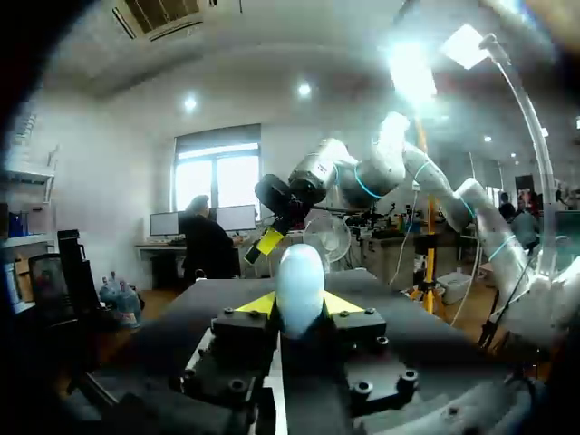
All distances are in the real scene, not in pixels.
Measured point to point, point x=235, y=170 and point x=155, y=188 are 4.8 feet apart.
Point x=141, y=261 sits 6.8 feet from the camera.
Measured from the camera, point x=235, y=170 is 9.3 feet away.
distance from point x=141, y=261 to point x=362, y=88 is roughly 12.9 feet
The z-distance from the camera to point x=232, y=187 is 9.4 feet.
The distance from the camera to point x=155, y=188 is 8.2 feet.
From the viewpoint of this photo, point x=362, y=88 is 6.5 feet away.
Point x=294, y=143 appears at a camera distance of 9.1 feet.
